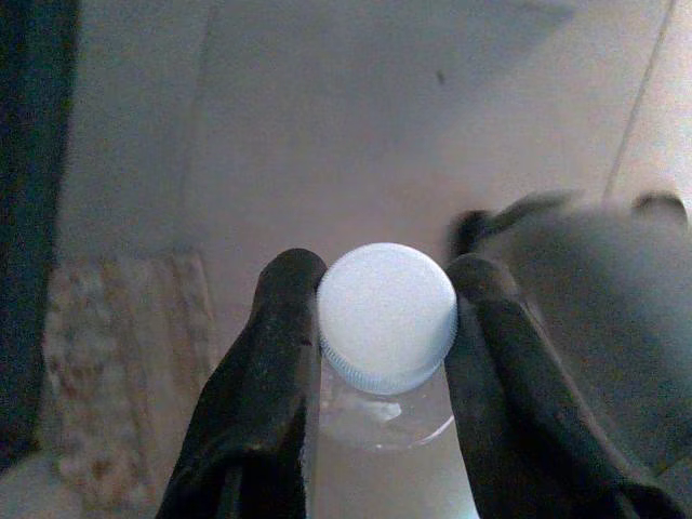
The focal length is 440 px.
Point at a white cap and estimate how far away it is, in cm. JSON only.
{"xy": [385, 297], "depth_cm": 8.6}
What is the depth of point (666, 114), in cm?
57.5
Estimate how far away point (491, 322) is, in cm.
7.5
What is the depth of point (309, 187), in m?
0.625
